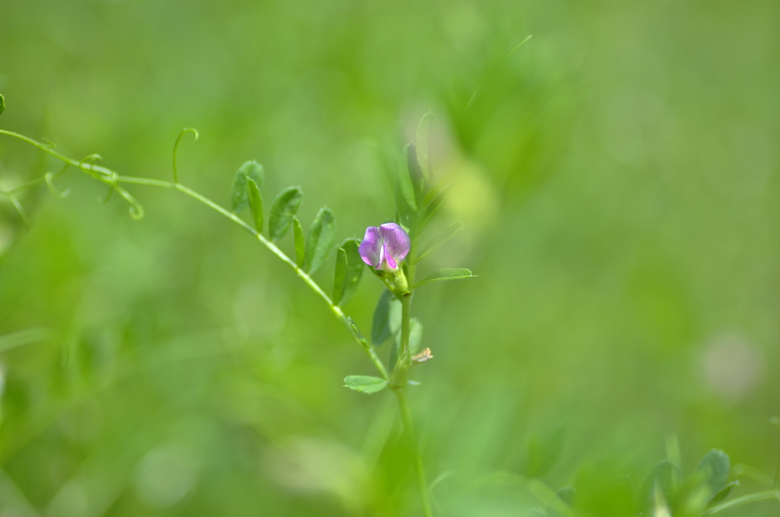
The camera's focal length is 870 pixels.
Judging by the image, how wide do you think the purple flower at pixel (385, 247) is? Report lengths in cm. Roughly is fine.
approx. 1 cm
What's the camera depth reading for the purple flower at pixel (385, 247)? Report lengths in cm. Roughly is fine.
approx. 20 cm
